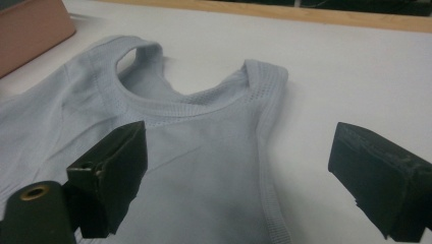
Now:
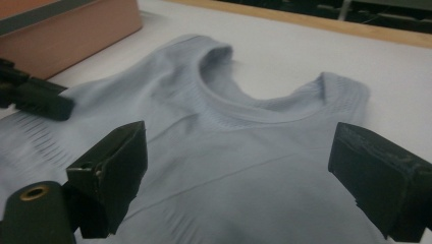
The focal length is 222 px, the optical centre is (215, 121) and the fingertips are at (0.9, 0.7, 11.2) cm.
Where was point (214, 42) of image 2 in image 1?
[141, 41]
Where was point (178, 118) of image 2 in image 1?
[90, 125]
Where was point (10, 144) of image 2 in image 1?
out of view
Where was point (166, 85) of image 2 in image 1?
[80, 92]
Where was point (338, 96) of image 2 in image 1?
[259, 81]
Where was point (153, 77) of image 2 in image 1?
[65, 86]
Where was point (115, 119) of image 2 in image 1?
[24, 136]
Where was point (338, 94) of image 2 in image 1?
[259, 79]
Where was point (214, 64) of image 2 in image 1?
[145, 63]
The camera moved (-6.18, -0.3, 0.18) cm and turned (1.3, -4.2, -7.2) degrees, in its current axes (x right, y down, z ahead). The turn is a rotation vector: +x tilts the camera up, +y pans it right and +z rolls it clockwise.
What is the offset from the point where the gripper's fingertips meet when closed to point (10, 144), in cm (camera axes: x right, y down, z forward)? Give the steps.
In image 1: out of view, so can't triangulate
Depth ≈ 22.0 cm
Right of the camera ≈ -20.5 cm
Down from the camera ≈ 2.3 cm
From the fingertips = (right, down, depth) − fingertips = (-20.5, 2.3, 22.0) − (0.9, 0.7, 11.2) = (-21.4, 1.6, 10.8) cm
Is that point where the fingertips would close? no
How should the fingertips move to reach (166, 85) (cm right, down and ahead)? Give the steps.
In image 1: (80, 92)
Lens distortion: small
Without the rotation = (80, 92) rotated by (-1.3, 4.2, 7.2) degrees = (106, 83)
Disparity in x = 106 − 166 = -60 px
Pixels from centre = 106 − 215 = -109 px
Depth = (focal length × move right − pixels from centre × move ahead) ÷ disparity = (222 × (-6.18) − (-109) × 0.18) ÷ (-60) = (-1371.96 − (-19.62)) ÷ (-60) = -1352.34 ÷ (-60) = 22.5 cm
Right of the camera = (x − centre x) × depth ÷ focal length = (166 − 215) × 22.5 ÷ 222 = -5.0 cm
Down from the camera = (y − centre y) × depth ÷ focal length = (85 − 121) × 22.5 ÷ 222 = -3.6 cm
From the fingertips = (right, down, depth) − fingertips = (-5.0, -3.6, 22.5) − (0.9, 0.7, 11.2) = (-5.9, -4.3, 11.3) cm
Is that point where the fingertips would close? no
